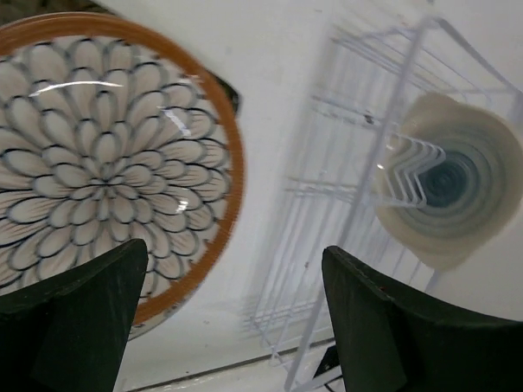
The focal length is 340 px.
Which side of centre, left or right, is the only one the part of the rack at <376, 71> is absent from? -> left
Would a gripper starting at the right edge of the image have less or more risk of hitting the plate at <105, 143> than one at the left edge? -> less
